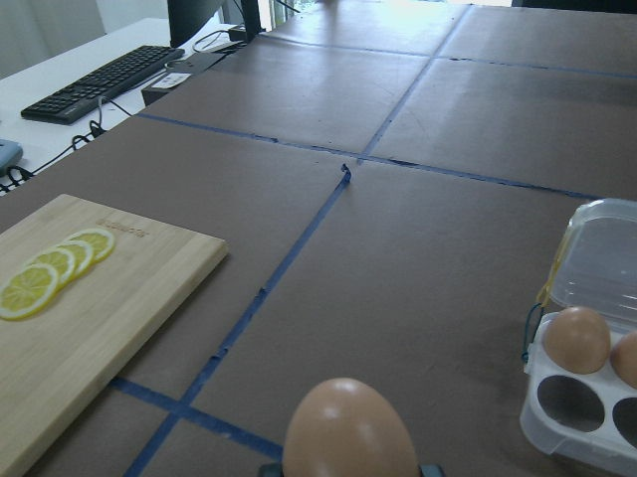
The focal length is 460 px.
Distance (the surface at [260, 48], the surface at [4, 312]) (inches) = 31
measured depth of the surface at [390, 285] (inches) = 17
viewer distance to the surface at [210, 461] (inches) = 13
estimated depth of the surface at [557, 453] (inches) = 12
